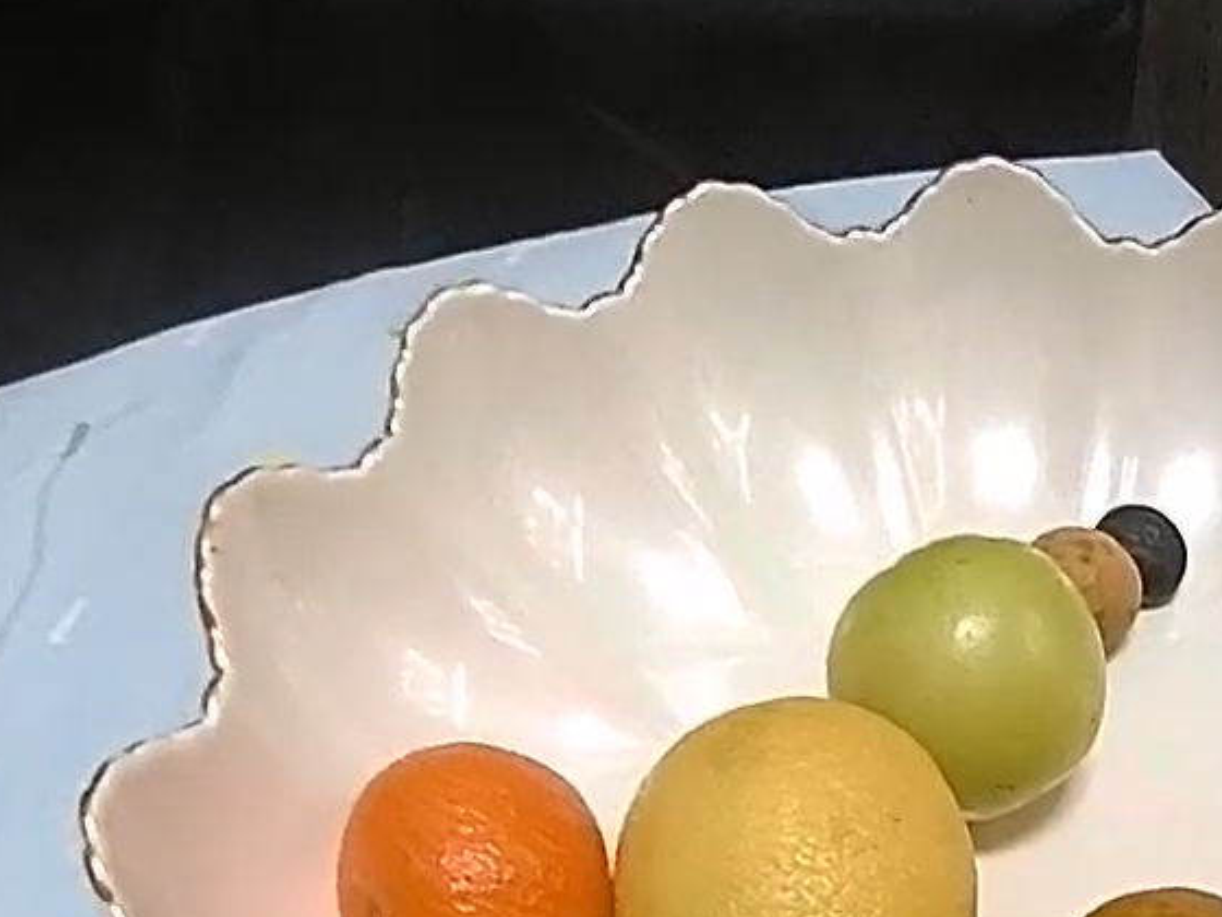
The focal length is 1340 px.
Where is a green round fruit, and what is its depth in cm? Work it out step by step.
Location: (967, 667)
Endpoints: (878, 575), (1086, 754)
Span in the image = sqrt((1086 - 878)**2 + (754 - 575)**2) = 274 px
Physical span ~ 4.6 cm
Depth = focal length * physical span / span in the image = 1340 * 4.6 / 274 = 22.5 cm
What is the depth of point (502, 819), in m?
0.186
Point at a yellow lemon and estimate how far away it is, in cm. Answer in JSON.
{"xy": [793, 902], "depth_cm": 17.4}
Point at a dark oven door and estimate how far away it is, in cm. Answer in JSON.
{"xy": [417, 40], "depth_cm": 45.5}
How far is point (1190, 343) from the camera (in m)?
0.267
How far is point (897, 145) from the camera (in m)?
0.475
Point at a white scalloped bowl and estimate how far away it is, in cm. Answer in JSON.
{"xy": [1159, 389], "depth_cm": 27.1}
